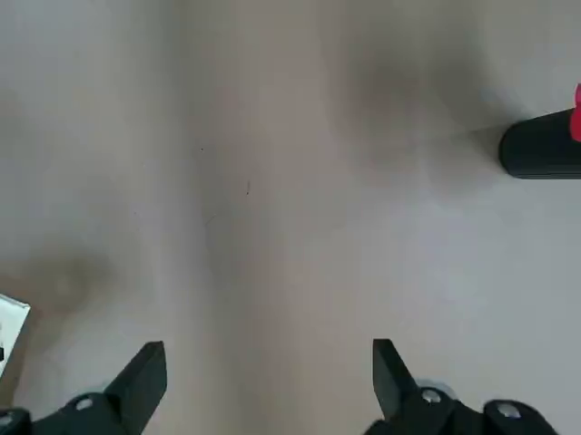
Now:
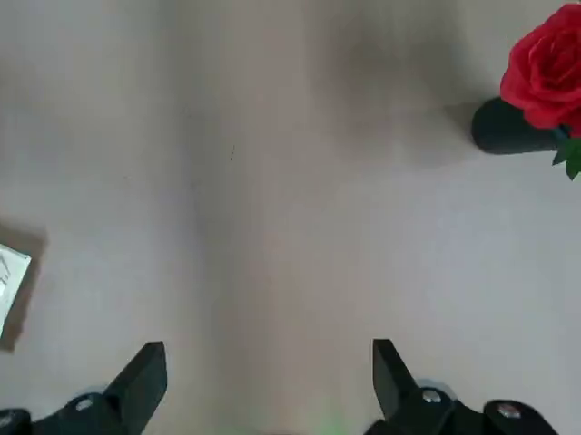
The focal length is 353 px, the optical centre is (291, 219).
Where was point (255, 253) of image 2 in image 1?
[275, 290]
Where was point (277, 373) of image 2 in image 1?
[302, 417]
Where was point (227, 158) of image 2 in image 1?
[243, 191]
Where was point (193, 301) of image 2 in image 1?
[210, 344]
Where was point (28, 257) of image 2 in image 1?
[27, 306]
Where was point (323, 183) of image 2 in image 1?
[346, 214]
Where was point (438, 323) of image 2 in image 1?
[470, 356]
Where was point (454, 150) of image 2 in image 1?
[481, 176]
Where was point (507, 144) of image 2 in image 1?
[544, 172]
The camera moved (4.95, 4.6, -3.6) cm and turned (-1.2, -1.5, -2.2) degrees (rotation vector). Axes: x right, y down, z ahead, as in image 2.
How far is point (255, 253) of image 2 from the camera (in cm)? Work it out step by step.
In image 1: (275, 290)
Lens distortion: small
Without the rotation = (275, 290) rotated by (1.2, 1.5, 2.2) degrees = (282, 282)
Shift in y = 282 − 253 = 29 px
Pixels from centre = 282 − 219 = 63 px
Depth = (focal length × move down − pixels from centre × move ahead) ÷ shift = (353 × 4.6 − 63 × (-3.6)) ÷ 29 = (1623.8 − (-226.8)) ÷ 29 = 1850.6 ÷ 29 = 63.8 cm
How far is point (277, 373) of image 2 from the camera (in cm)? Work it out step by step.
In image 1: (302, 417)
Lens distortion: small
Without the rotation = (302, 417) rotated by (1.2, 1.5, 2.2) degrees = (304, 408)
Shift in y = 408 − 373 = 35 px
Pixels from centre = 408 − 219 = 189 px
Depth = (focal length × move down − pixels from centre × move ahead) ÷ shift = (353 × 4.6 − 189 × (-3.6)) ÷ 35 = (1623.8 − (-680.4)) ÷ 35 = 2304.2 ÷ 35 = 65.8 cm
